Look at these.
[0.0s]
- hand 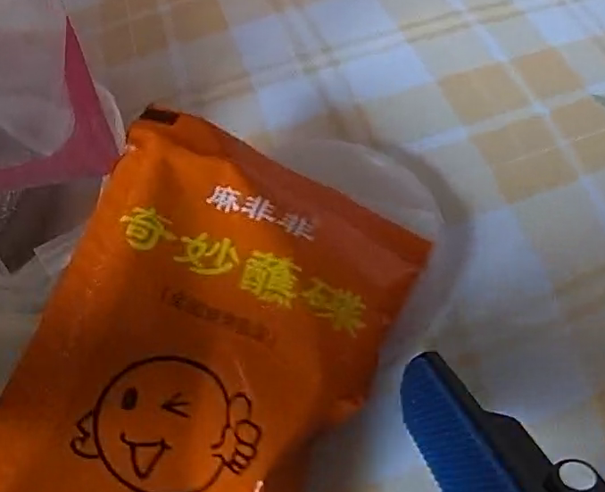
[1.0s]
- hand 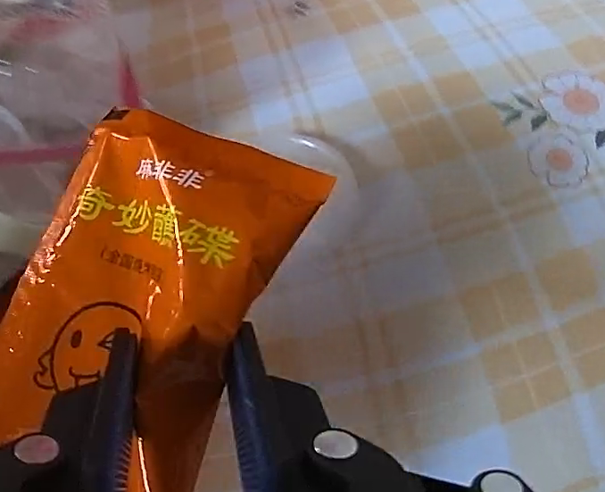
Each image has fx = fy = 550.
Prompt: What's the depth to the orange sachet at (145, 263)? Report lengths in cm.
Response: 12.2

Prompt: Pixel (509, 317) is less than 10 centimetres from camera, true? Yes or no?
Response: No.

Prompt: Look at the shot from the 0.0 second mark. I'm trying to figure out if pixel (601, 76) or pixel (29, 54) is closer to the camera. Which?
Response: pixel (29, 54)

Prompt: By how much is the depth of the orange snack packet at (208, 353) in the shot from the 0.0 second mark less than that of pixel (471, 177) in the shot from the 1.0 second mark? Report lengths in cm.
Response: 9.7

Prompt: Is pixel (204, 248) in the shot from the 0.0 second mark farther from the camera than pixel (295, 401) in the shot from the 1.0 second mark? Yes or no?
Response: Yes.

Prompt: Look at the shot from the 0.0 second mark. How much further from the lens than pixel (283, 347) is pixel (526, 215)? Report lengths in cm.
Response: 3.3

